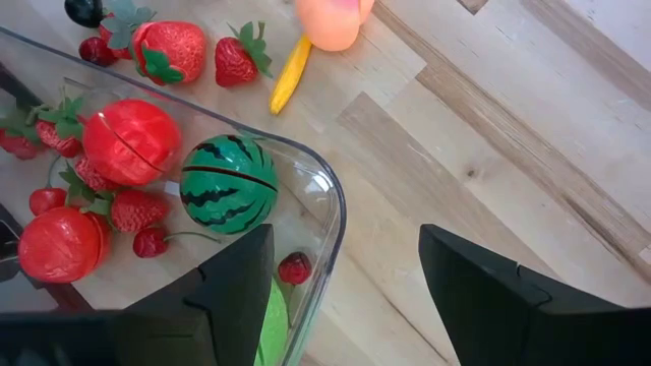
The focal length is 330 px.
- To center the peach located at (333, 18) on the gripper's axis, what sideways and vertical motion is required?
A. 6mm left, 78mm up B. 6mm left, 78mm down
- A. 6mm left, 78mm up
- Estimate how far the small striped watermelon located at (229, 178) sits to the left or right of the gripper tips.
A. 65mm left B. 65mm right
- A. 65mm left
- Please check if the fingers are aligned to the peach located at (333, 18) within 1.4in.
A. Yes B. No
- B. No
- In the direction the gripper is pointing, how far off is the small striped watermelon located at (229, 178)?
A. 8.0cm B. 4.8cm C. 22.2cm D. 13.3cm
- A. 8.0cm
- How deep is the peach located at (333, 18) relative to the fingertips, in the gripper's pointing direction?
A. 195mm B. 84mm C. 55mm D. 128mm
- D. 128mm
